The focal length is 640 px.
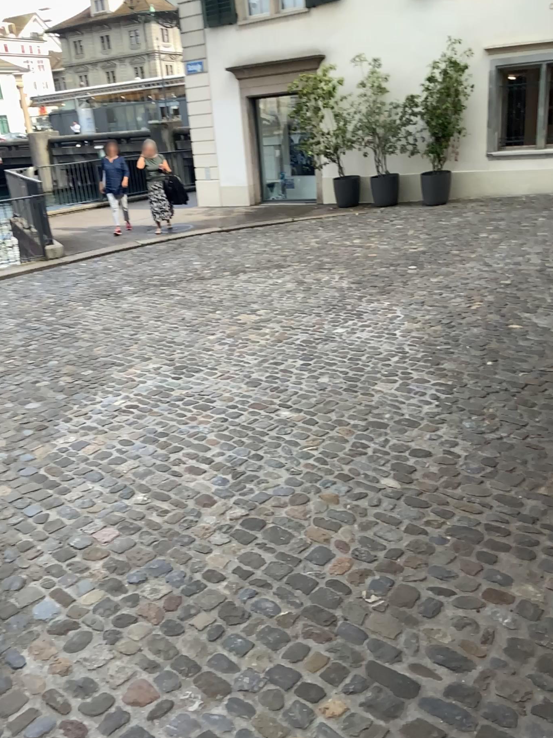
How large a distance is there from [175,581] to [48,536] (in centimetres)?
72

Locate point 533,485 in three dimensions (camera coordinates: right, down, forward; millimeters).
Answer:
(1100, 496, 2734)

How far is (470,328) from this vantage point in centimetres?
489

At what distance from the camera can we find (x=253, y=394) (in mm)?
4056

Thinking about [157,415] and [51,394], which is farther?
[51,394]

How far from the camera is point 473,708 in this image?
1.73m

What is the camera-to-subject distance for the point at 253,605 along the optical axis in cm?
220

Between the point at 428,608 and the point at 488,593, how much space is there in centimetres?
21

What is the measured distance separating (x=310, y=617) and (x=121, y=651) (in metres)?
0.62

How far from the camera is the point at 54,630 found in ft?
7.17

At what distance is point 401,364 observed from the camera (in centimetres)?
431

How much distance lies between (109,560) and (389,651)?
1.17 m

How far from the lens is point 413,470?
2.95 meters

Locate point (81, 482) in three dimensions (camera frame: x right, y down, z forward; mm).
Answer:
(-974, 566, 3190)

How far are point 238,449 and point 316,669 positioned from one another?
1557mm

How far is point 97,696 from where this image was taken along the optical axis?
1.90m

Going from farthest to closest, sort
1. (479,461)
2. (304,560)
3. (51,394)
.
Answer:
(51,394) → (479,461) → (304,560)

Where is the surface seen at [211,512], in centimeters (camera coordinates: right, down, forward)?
(-29, 63, 280)

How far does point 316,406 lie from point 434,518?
133cm

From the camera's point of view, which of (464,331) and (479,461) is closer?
(479,461)

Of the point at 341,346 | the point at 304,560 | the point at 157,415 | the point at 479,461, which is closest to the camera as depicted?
the point at 304,560

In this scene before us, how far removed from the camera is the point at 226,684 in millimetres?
1892

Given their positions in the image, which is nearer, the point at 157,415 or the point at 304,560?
the point at 304,560
